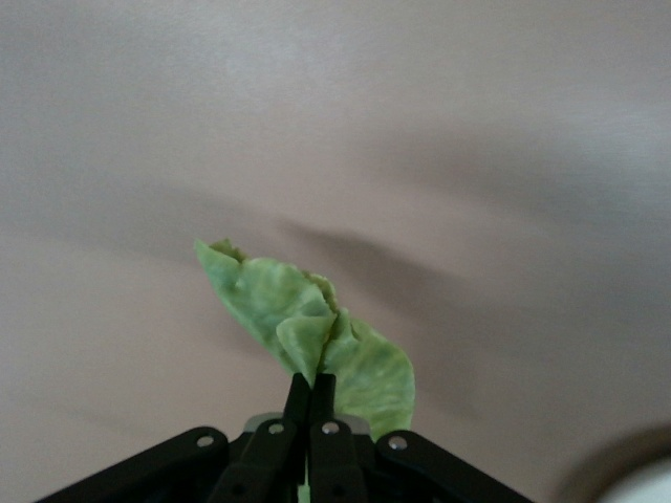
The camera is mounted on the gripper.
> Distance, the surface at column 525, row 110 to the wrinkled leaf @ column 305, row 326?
0.170 m
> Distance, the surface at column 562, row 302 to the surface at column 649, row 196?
0.076 m
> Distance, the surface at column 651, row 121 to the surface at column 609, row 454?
0.226 m
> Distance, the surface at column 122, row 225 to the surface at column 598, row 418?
0.353 m
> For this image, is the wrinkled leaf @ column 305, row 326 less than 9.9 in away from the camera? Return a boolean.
true
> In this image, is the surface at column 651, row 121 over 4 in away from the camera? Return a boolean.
true
